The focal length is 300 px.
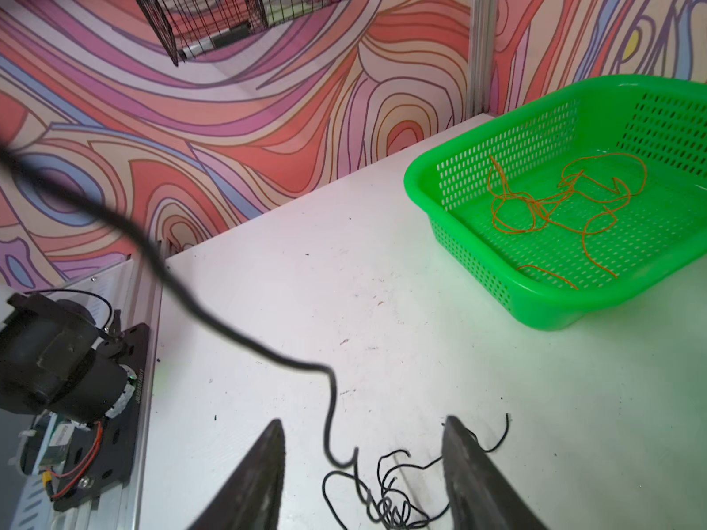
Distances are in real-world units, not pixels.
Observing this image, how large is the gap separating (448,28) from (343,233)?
17.47 inches

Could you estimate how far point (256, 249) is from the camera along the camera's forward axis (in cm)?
50.5

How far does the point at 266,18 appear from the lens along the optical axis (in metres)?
0.35

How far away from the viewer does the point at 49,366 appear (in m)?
0.27

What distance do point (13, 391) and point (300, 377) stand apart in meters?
0.25

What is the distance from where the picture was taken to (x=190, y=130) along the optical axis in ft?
1.69

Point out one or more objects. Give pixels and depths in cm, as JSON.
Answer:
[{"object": "black base plate", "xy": [135, 363], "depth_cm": 38.8}]

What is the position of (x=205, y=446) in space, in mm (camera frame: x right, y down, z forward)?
(-152, 175, 308)

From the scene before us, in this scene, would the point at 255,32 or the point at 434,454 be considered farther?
the point at 255,32

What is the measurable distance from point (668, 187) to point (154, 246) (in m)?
0.83

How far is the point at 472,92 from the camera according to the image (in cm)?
65.8

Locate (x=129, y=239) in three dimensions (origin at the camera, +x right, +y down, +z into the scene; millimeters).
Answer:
(-426, -46, 574)

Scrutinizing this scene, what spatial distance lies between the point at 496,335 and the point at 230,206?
21.10 inches

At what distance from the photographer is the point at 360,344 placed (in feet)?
1.12

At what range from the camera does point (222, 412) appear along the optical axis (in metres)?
0.33

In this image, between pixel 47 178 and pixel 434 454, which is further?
pixel 47 178

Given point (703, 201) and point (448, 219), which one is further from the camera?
point (703, 201)

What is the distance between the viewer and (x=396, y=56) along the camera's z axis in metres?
0.57
